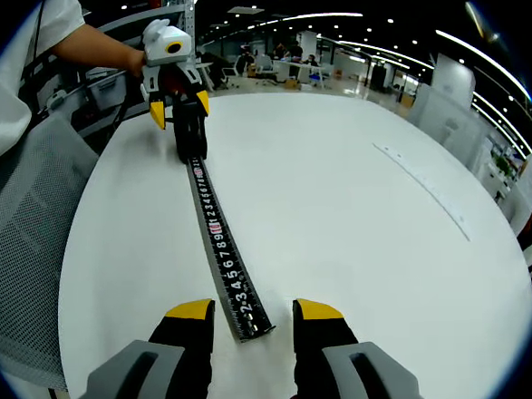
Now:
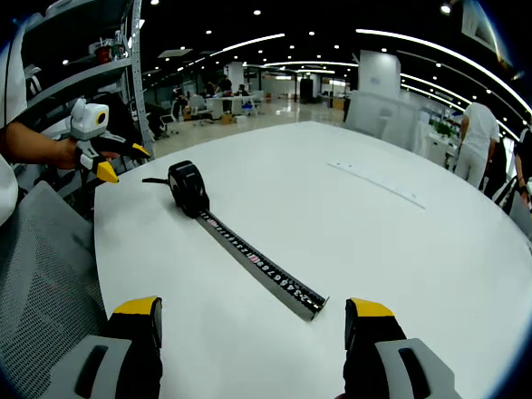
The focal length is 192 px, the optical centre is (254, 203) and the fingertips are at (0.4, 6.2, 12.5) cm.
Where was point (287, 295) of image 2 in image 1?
[225, 295]
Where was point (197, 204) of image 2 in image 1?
[191, 149]
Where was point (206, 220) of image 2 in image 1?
[193, 168]
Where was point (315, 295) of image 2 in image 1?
[261, 312]
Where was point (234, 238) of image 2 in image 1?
[209, 196]
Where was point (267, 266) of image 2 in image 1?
[225, 243]
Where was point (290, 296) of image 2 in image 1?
[228, 297]
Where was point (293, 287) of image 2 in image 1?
[240, 285]
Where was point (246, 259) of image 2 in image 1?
[205, 226]
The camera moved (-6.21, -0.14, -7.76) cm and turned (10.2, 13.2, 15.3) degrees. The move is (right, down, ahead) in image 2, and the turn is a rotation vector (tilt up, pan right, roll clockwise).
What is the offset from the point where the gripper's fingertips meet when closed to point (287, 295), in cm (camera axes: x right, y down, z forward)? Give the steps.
Same point in image 1: (225, 295)
Lens distortion: small
Corrected for the turn = (225, 295) rotated by (-10.2, -13.2, -15.3) degrees = (207, 360)
Shift in x = 207 - 287 = -80 px
Pixels from centre = 207 - 254 = -47 px
Depth = (focal length * move right - pixels from centre * move ahead) / shift = (192 * (-6.21) - (-47) * (-7.76)) / (-80) = (-1192.32 - 364.72) / (-80) = -1557.04 / (-80) = 19.5 cm
Right of the camera ~ 3.7 cm
Down from the camera ~ 10.2 cm
Offset = (right, down, depth) - fingertips = (3.7, 10.2, 19.5) - (0.4, 6.2, 12.5) = (3.3, 4.0, 7.0) cm
Would the fingertips close on that exact spot? no
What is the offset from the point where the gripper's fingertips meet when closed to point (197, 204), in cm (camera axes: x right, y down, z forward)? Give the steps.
Same point in image 1: (191, 149)
Lens distortion: small
Corrected for the turn = (191, 149) rotated by (-10.2, -13.2, -15.3) degrees = (131, 206)
Shift in x = 131 - 197 = -66 px
Pixels from centre = 131 - 254 = -123 px
Depth = (focal length * move right - pixels from centre * move ahead) / shift = (192 * (-6.21) - (-123) * (-7.76)) / (-66) = (-1192.32 - 954.48) / (-66) = -2146.8 / (-66) = 32.5 cm
Right of the camera ~ -10.0 cm
Down from the camera ~ 0.1 cm
Offset = (right, down, depth) - fingertips = (-10.0, 0.1, 32.5) - (0.4, 6.2, 12.5) = (-10.4, -6.1, 20.0) cm
Would the fingertips close on that exact spot? no
